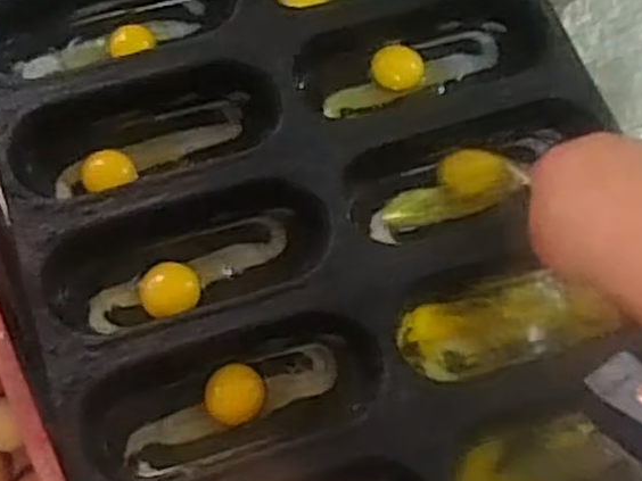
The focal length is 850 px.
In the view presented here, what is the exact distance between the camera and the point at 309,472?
0.506 m

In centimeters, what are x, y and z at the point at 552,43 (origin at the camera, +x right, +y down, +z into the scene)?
(15.5, -13.4, 61.3)

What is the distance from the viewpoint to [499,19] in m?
0.649

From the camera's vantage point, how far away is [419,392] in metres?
0.508

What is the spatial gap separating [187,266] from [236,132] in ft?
0.374

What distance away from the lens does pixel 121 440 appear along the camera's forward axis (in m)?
0.506

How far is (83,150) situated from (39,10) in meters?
0.116

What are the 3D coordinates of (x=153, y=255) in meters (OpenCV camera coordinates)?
(-0.113, 0.010, 0.559)

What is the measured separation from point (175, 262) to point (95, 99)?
5.05 inches

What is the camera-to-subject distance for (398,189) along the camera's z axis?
616 millimetres

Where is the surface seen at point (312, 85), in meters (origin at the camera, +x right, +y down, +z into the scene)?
(-0.008, -0.110, 0.613)

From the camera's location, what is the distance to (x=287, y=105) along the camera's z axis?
1.888ft

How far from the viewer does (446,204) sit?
596mm

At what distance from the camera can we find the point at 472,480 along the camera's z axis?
53.9 cm

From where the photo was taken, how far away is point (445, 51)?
2.140ft
